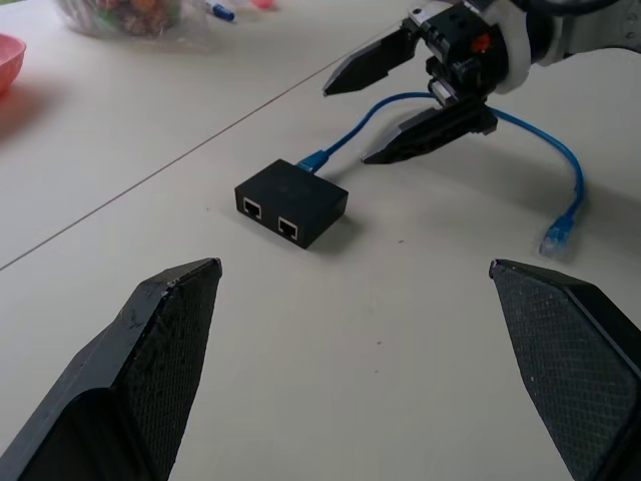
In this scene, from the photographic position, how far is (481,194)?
0.284m

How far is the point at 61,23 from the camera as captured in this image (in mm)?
464

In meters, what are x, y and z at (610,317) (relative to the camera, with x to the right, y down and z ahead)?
(0.050, 0.013, 0.067)

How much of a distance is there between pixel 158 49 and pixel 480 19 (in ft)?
1.145

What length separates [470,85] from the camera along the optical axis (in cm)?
24.9

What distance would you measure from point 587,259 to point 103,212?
30.5cm

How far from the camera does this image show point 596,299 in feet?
0.234

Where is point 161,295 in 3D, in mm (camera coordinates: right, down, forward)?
(-29, 10, 72)

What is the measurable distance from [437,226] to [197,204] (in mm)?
157

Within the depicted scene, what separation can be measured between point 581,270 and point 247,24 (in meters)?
0.474

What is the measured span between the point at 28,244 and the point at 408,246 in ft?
0.727

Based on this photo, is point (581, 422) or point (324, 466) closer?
point (581, 422)

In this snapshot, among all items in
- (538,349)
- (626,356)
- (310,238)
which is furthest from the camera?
(310,238)

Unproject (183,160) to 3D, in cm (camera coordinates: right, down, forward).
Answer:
(-10.2, -6.1, 29.4)

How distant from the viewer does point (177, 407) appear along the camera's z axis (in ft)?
0.239

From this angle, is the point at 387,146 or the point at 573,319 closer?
the point at 573,319

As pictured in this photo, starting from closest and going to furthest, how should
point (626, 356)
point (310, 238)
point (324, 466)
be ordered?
point (626, 356)
point (324, 466)
point (310, 238)

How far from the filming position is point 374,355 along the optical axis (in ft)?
0.623

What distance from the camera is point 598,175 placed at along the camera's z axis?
31.2 cm

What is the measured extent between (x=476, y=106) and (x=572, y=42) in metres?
0.067

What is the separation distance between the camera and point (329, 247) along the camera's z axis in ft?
0.792

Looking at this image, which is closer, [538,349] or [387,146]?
[538,349]

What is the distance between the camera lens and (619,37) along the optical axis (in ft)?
0.763
